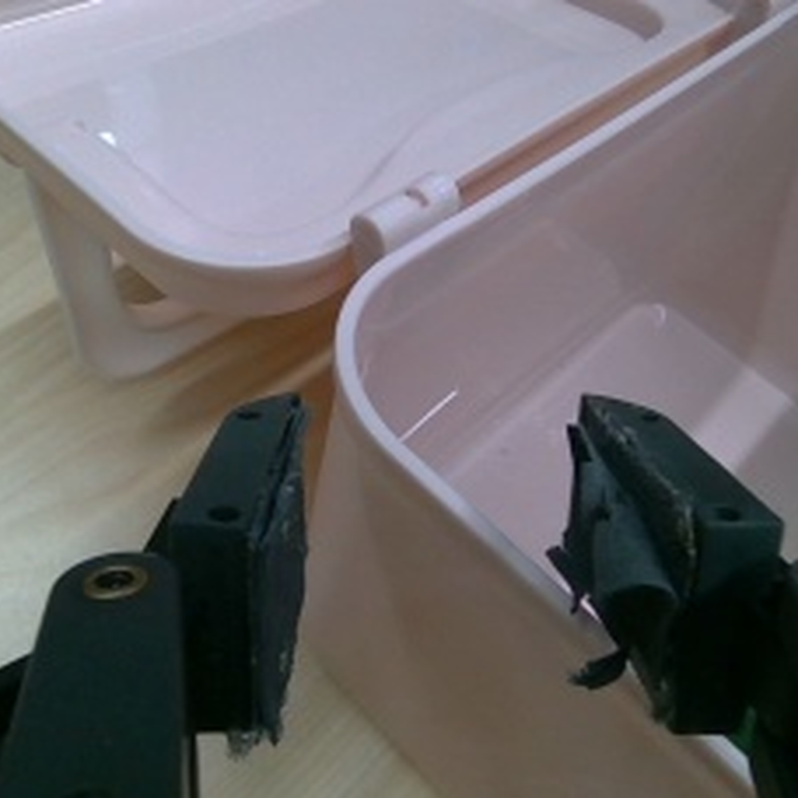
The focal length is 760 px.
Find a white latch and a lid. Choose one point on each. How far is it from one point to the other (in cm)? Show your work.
White latch: at (407, 215), depth ≈ 13.1 cm
Lid: at (232, 120), depth ≈ 19.5 cm
Difference across the image ≈ 5.9 cm
Depth difference = 19.5 - 13.1 = 6.4 cm
Total distance = √(difference across the image² + depth difference²) = √(5.9² + 6.4²) = 8.7 cm
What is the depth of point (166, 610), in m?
0.066
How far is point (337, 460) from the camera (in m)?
0.138
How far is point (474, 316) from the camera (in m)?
0.181
